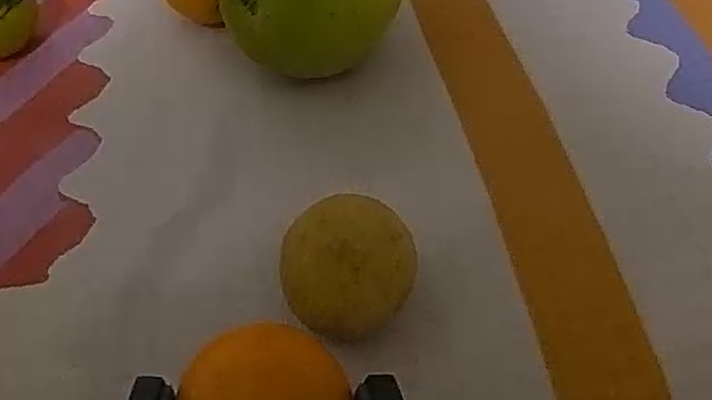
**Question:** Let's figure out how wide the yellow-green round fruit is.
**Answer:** 2.7 cm

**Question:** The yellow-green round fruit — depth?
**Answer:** 13.0 cm

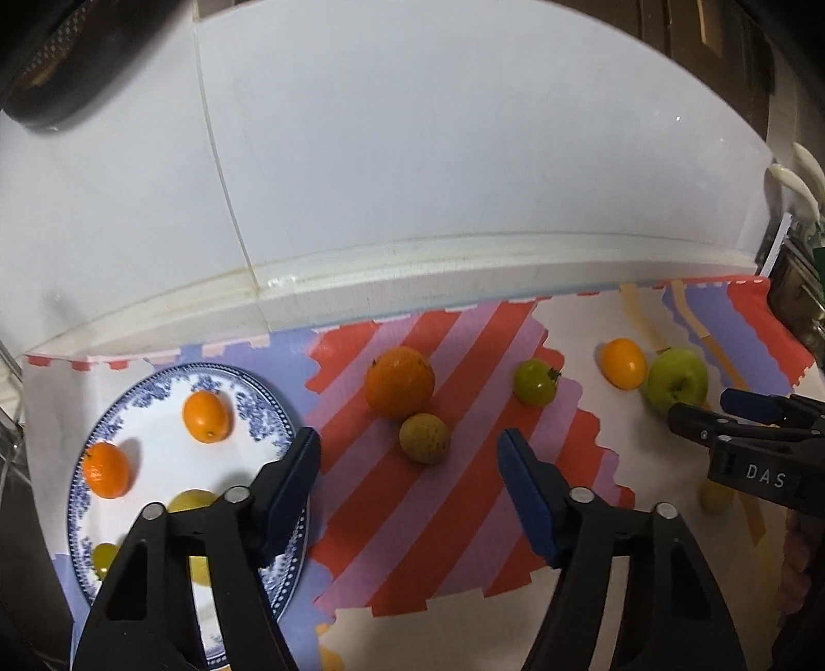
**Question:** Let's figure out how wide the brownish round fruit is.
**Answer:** 2.6 cm

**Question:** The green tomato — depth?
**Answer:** 16.8 cm

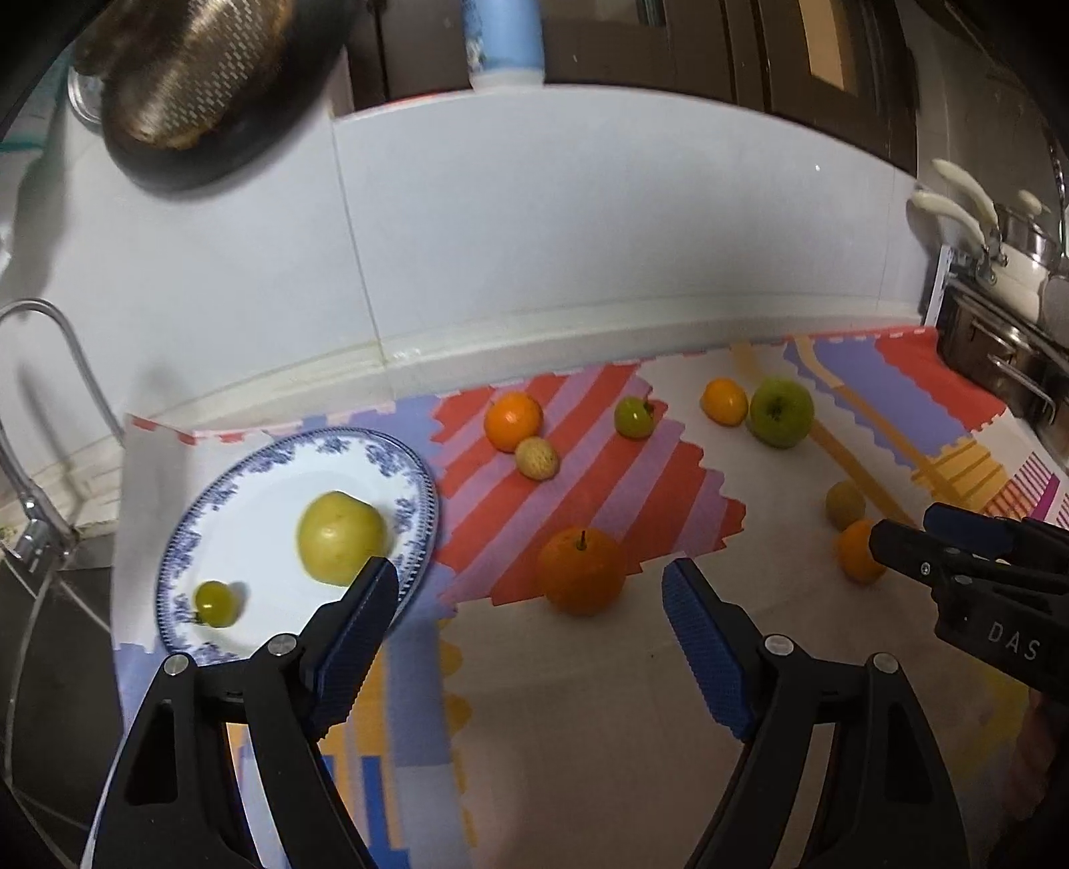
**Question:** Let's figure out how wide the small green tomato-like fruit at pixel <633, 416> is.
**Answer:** 2.8 cm

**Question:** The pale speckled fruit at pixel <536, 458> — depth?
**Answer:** 24.4 cm

